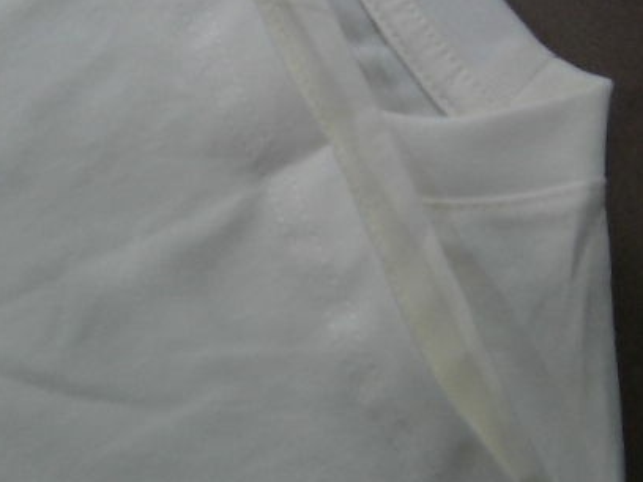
**Question:** What depth does the camera see pixel x=164, y=452 at? [inches]
**Answer:** In camera coordinates, pixel x=164, y=452 has a depth of 6.9 in.

**Question:** Pixel x=535, y=421 and pixel x=96, y=29: distance? [inches]
**Answer:** The actual distance between pixel x=535, y=421 and pixel x=96, y=29 is close to 5.7 in.

**Question:** Report the depth value at pixel x=246, y=174. [inches]
**Answer:** The distance between the camera and pixel x=246, y=174 comes out to 7.1 in.

**Question:** Tell me the distance between pixel x=246, y=174 and pixel x=408, y=208. [inches]
**Answer:** The distance of pixel x=246, y=174 from pixel x=408, y=208 is about 1.6 in.

**Question:** Estimate how far from the lens pixel x=408, y=208 is. [inches]
**Answer:** Pixel x=408, y=208 is at a depth of 6.9 in.

**Question:** Measure how far pixel x=164, y=452 and pixel x=451, y=271 are from each other. [inches]
**Answer:** The straight-line distance between pixel x=164, y=452 and pixel x=451, y=271 is 3.2 in.

